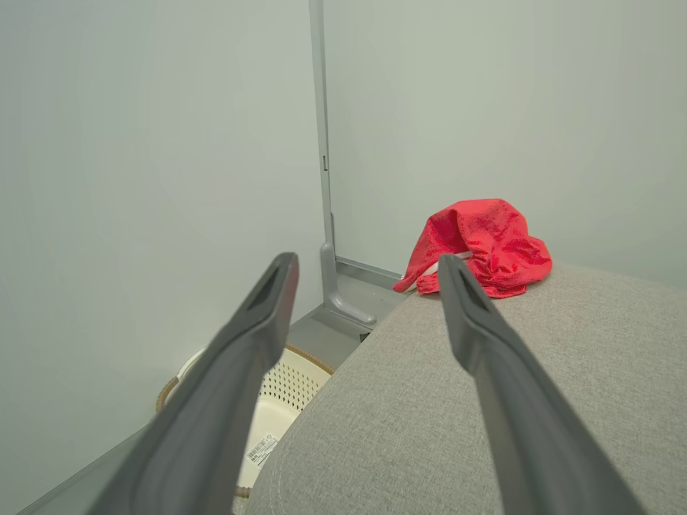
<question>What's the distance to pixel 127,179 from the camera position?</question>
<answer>49.8 centimetres.</answer>
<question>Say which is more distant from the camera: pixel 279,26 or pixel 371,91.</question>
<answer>Pixel 371,91.</answer>
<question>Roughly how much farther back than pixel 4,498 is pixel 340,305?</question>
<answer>44.5 centimetres.</answer>
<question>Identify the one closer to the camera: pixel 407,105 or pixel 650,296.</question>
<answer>Pixel 650,296.</answer>
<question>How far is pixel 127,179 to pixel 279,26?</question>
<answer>38.4 centimetres.</answer>
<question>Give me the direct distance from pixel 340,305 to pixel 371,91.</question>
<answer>57.4 centimetres.</answer>
